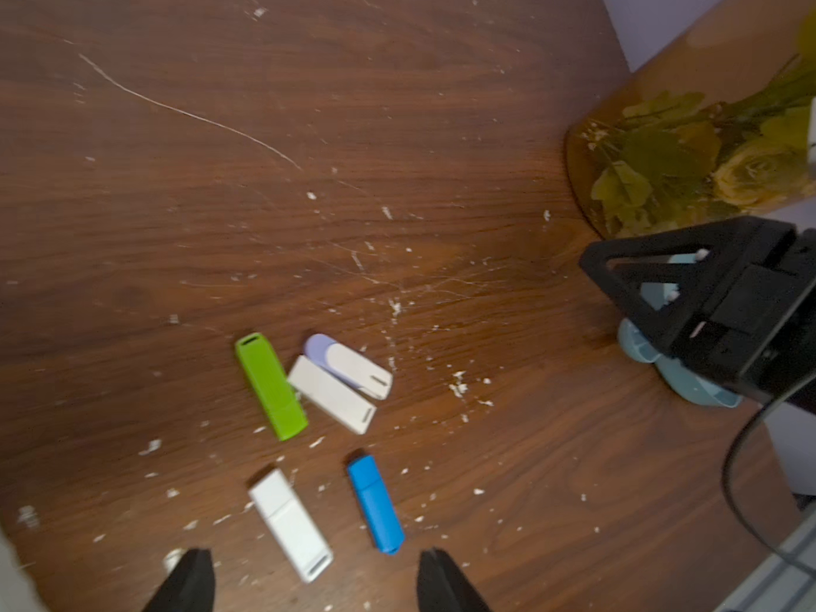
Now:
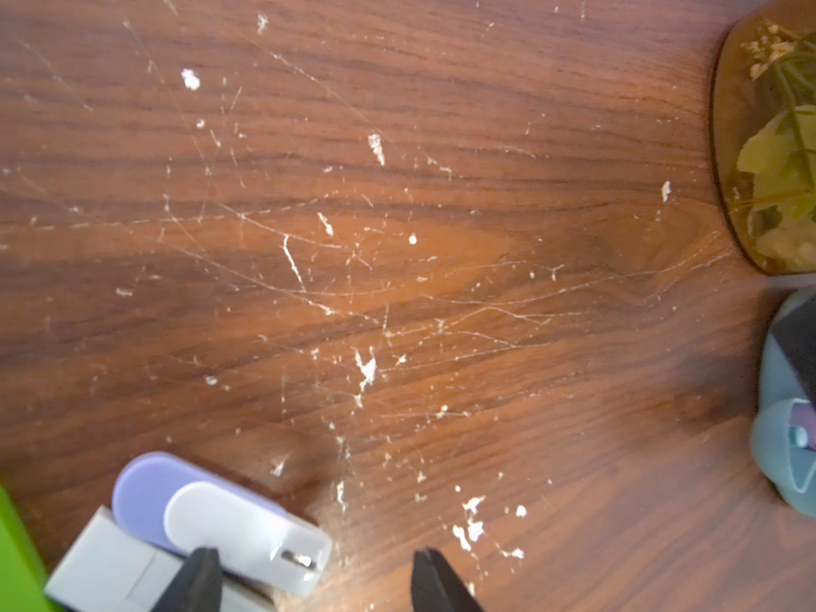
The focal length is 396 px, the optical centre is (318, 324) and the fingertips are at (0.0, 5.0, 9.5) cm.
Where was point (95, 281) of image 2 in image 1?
[287, 272]
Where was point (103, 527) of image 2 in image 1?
[303, 360]
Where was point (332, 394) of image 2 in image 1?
[382, 317]
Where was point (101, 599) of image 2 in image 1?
[306, 387]
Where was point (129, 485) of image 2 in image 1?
[311, 344]
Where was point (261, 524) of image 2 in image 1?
[362, 364]
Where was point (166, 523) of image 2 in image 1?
[327, 359]
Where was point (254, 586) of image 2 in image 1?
[360, 392]
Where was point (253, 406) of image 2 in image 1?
[349, 321]
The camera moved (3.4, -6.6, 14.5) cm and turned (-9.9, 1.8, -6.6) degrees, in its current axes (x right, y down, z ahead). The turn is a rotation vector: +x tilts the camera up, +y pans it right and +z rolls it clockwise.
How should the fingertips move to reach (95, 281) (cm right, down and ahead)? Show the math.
In image 1: (287, 272)
Lens distortion: small
Without the rotation = (287, 272) rotated by (9.9, -1.8, 6.6) degrees = (283, 196)
Disparity in x = 283 - 95 = 188 px
Pixels from centre = 283 - 318 = -35 px
Depth = (focal length * move right - pixels from centre * move ahead) / disparity = (396 * 3.4 - (-35) * 14.5) / 188 = (1346.4 - (-507.5)) / 188 = 1853.9 / 188 = 9.9 cm
Right of the camera = (x - centre x) * depth / focal length = (95 - 318) * 9.9 / 396 = -5.6 cm
Down from the camera = (y - centre y) * depth / focal length = (281 - 324) * 9.9 / 396 = -1.1 cm
Offset = (right, down, depth) - fingertips = (-5.6, -1.1, 9.9) - (0.0, 5.0, 9.5) = (-5.6, -6.1, 0.4) cm
Between the fingers? no
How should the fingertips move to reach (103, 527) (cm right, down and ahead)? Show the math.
In image 1: (303, 360)
Lens distortion: small
Without the rotation = (303, 360) rotated by (9.9, -1.8, 6.6) degrees = (290, 289)
Disparity in y = 289 - 527 = -238 px
Pixels from centre = 289 - 324 = -35 px
Depth = (focal length * move down - pixels from centre * move ahead) / disparity = (396 * (-6.6) - (-35) * 14.5) / (-238) = (-2613.6 - (-507.5)) / (-238) = -2106.1 / (-238) = 8.8 cm
Right of the camera: about -4.8 cm
Down from the camera: about 4.2 cm
Offset = (right, down, depth) - fingertips = (-4.8, 4.2, 8.8) - (0.0, 5.0, 9.5) = (-4.8, -0.8, -0.7) cm
Between the fingers? maybe
